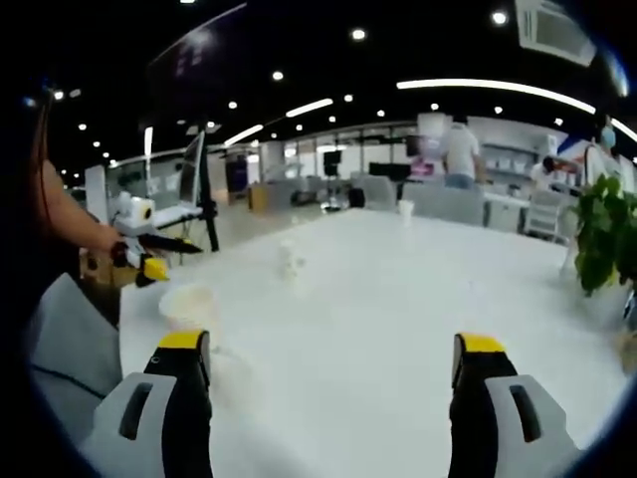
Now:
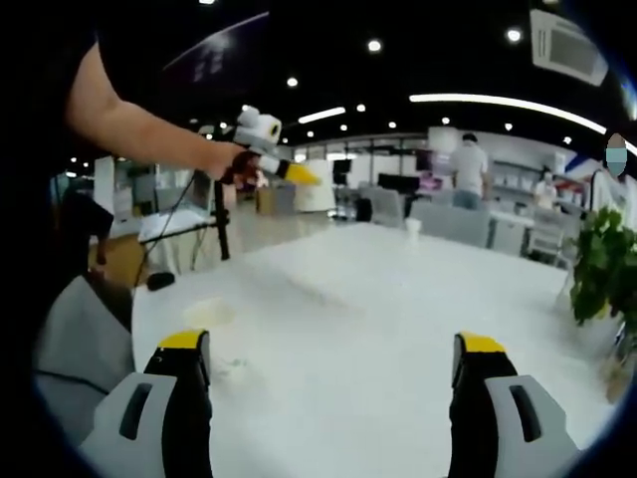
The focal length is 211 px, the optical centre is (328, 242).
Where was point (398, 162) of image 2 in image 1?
[389, 151]
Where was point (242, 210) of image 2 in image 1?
[234, 208]
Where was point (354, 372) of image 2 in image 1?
[351, 359]
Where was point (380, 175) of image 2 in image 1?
[371, 164]
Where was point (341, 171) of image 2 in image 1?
[332, 163]
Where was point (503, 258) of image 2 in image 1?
[500, 236]
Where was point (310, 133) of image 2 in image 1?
[298, 127]
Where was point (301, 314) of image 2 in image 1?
[291, 300]
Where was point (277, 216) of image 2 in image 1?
[269, 212]
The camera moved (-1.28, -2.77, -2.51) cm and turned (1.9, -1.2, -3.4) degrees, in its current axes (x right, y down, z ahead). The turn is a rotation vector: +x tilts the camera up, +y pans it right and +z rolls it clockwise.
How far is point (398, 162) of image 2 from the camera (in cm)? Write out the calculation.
Match in image 1: (389, 151)
Lens distortion: too large to triangulate
Depth by eye ~ 544.1 cm
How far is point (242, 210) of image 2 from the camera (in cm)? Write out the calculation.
Match in image 1: (234, 208)
Lens distortion: too large to triangulate
Depth by eye ~ 637.8 cm
